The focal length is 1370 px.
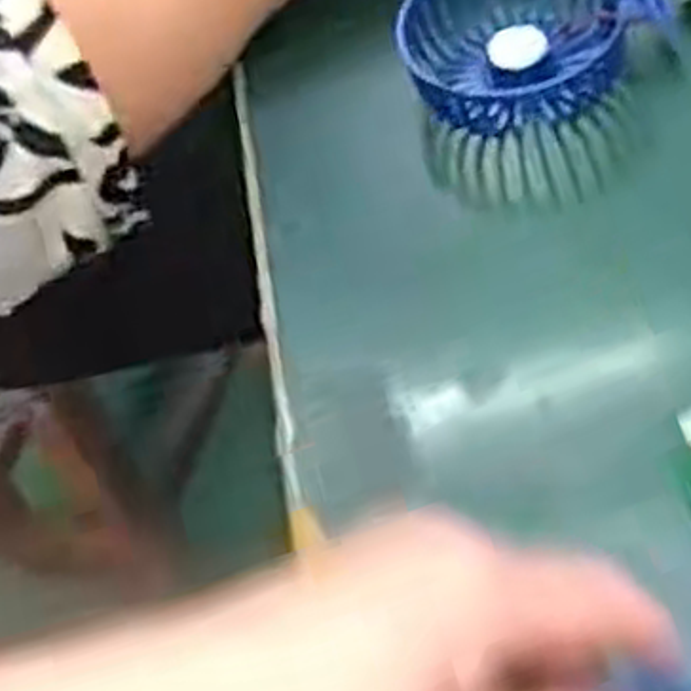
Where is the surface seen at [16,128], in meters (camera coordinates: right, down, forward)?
(-0.127, -0.085, 0.543)

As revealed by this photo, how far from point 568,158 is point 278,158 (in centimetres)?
11.9

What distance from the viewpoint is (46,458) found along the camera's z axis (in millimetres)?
1260

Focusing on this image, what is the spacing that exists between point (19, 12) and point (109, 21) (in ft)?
0.162

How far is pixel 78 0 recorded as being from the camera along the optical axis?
1.867 feet

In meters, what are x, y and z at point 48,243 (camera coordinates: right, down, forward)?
(-0.120, -0.042, 0.575)

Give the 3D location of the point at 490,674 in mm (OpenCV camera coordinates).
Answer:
(36, 79, 342)

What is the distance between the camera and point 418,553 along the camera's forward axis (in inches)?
13.65

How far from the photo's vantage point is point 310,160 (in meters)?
0.557

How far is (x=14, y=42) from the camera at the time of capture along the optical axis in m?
0.538

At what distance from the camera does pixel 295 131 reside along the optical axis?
22.30 inches

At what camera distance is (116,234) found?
0.599 metres

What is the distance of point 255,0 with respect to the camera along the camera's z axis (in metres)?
0.604

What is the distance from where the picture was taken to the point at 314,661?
0.331 meters
